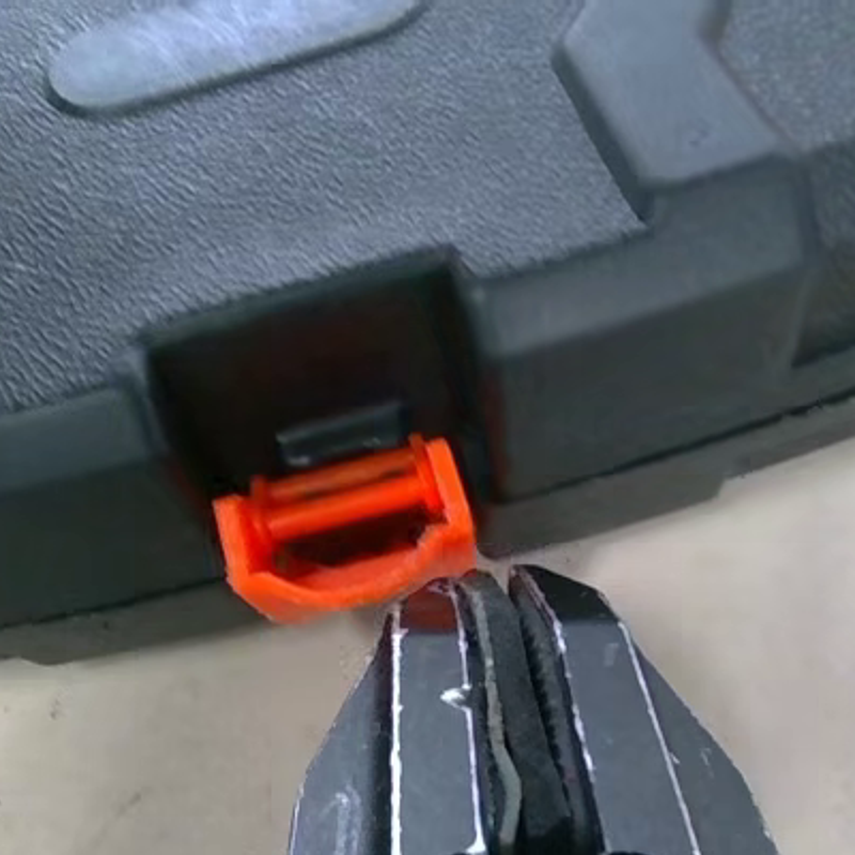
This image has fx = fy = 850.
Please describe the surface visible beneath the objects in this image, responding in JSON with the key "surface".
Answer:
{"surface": "a plain, pale beige surface"}
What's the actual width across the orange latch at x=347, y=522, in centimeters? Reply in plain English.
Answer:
The true width of the orange latch at x=347, y=522 is 1.4cm.
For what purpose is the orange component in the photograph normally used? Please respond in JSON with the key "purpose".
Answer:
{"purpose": "fastening a case closed"}
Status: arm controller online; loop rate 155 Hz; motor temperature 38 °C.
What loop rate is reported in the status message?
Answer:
The reported loop rate is 155 Hz.
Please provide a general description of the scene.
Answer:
A dark, textured plastic case with a bright orange latch occupies the upper part of the view. The dark, worn jaws of a gripper extend from the bottom edge towards the latch, above a pale surface.
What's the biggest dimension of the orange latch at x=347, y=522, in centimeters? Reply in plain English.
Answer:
Along its longest axis, the orange latch at x=347, y=522 measures 2.4cm.
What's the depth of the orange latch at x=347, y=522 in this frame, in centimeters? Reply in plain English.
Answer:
The orange latch at x=347, y=522 lies at roughly 8.4cm from the camera.
